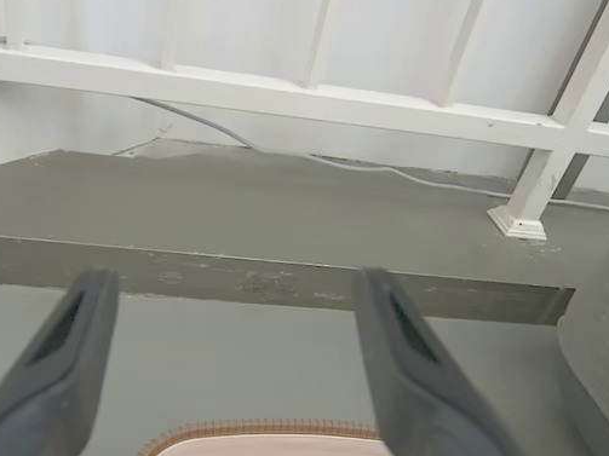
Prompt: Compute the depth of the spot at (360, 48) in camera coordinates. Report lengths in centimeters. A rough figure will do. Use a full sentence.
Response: As far as I can tell, the spot at (360, 48) is 101 centimetres from the camera.

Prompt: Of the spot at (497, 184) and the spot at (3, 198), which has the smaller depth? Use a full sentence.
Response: Between the spot at (497, 184) and the spot at (3, 198), the one closer to the camera is the spot at (3, 198).

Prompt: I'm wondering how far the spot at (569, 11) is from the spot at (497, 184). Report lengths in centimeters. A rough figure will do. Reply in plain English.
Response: Straight-line distance, the spot at (497, 184) to the spot at (569, 11): 30 centimetres.

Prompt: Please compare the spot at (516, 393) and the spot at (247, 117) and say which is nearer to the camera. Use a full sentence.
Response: Of the spot at (247, 117) and the spot at (516, 393), the one nearer the lens is the spot at (516, 393).

